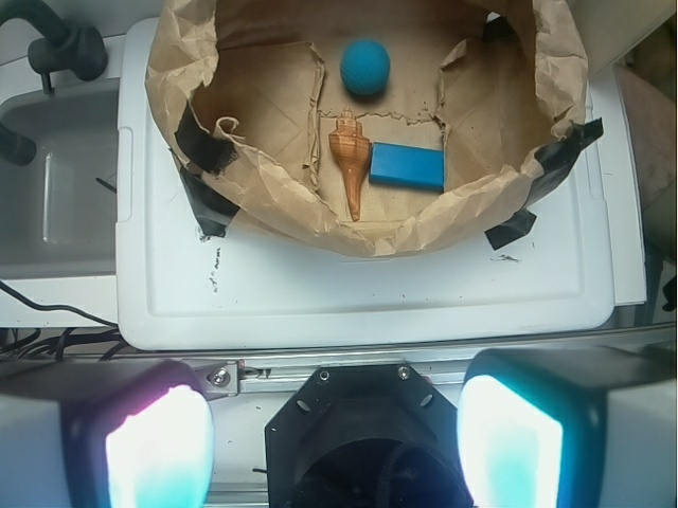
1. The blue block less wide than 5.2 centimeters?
Yep
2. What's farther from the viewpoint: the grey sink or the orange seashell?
The grey sink
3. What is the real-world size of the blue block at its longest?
6.0 centimeters
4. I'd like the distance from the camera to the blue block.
28.0 centimeters
